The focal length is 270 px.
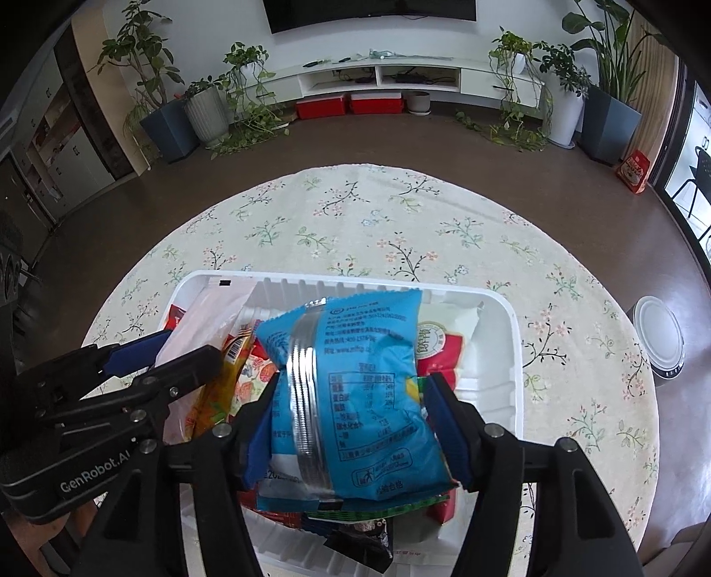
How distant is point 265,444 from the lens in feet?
0.267

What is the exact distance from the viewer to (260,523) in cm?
13.4

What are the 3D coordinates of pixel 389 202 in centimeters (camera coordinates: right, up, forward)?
(3.5, 11.3, 27.3)

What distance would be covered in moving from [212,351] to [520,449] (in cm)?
14.5

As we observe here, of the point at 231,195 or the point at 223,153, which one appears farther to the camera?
the point at 223,153

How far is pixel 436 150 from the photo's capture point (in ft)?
3.872

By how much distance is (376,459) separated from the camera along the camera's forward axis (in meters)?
0.085

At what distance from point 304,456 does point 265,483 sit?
21 millimetres

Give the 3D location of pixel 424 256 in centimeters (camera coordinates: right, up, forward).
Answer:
(6.0, 4.5, 23.1)

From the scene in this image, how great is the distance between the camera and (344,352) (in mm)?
100

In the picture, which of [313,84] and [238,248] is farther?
[313,84]

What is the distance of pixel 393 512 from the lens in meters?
0.098

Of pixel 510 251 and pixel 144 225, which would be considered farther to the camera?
pixel 144 225

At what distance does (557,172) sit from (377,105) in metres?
1.201

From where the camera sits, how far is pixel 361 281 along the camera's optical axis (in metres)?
0.189

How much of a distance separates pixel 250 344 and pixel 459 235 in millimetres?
205

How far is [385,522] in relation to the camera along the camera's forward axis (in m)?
0.105

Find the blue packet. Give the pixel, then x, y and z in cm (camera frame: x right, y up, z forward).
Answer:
(356,391), at (0.0, -2.9, 9.3)
